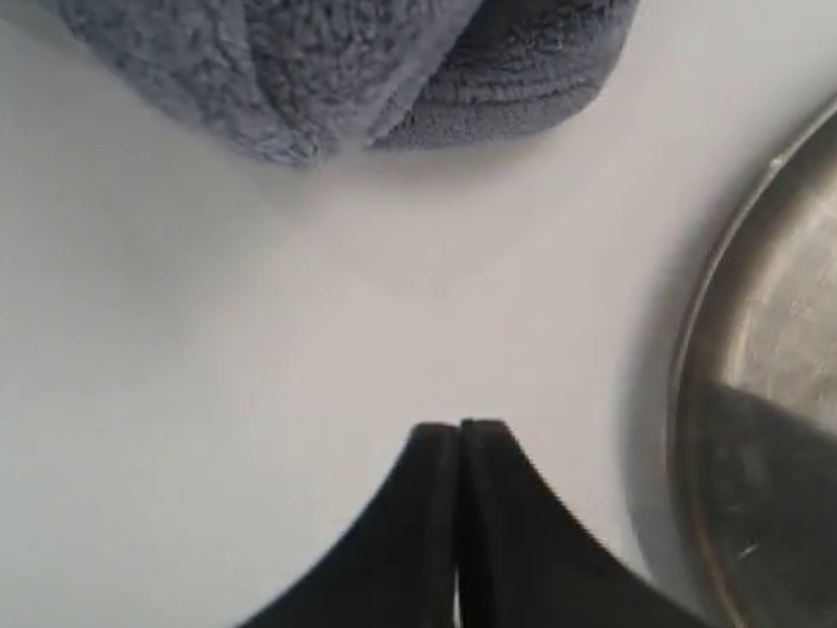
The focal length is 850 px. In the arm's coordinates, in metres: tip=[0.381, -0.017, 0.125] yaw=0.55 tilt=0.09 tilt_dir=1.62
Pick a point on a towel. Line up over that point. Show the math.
Towel: at (303, 37)
Where the gripper would land: (434, 257)
Error right in the image ≈ -0.025 m
Error up in the image ≈ 0.065 m
Image right, in the arm's axes = (cos(yaw), sin(yaw)) = (cos(0.55), sin(0.55)) = (0.853, 0.523)
Image up, in the arm's axes = (-sin(yaw), cos(yaw)) = (-0.523, 0.853)
Move = error right · image right + error up · image up = -0.025 · (0.853, 0.523) + 0.065 · (-0.523, 0.853) = (-0.055, 0.042) m
Goal = tip + move = (0.381, -0.017) + (-0.055, 0.042) = (0.326, 0.025) m
Length of the move = √((-0.055)² + 0.042²) = 0.069 m
Already lined up (within 0.02 m)? 0.069 ≥ 0.02, so no
